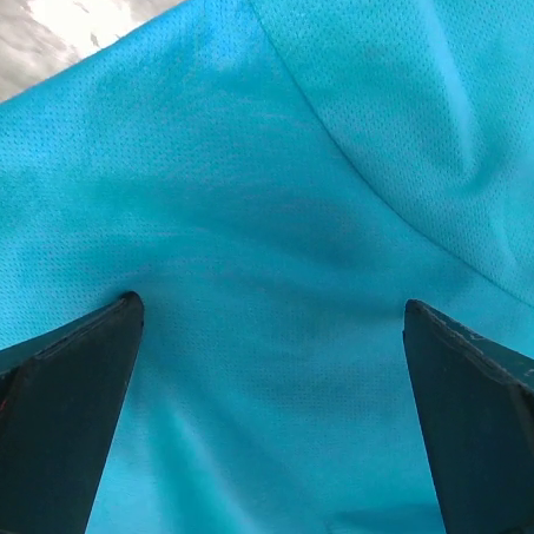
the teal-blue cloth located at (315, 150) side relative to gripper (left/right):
right
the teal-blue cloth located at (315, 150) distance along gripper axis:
1.3 in
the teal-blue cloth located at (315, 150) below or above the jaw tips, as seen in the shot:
above
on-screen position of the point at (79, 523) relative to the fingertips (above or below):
below
